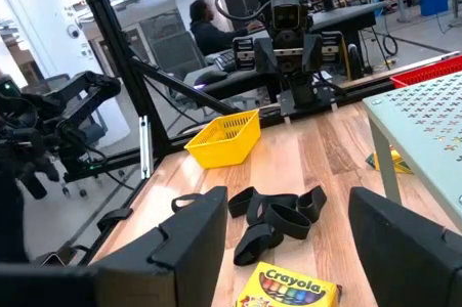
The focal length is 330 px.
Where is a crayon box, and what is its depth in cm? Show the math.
Position in the image: (285, 298)
Opposite edges: (241, 293), (339, 293)
Size in the image = 339 − 241 = 98 px
Physical size ≈ 8.1 cm
Depth = focal length × physical size / size in the image = 330 × 8.1 / 98 = 27.3 cm
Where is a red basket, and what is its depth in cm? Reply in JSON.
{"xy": [447, 64], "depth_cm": 62.5}
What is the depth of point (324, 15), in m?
1.35
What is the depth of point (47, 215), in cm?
306.5
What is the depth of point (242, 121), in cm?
73.0
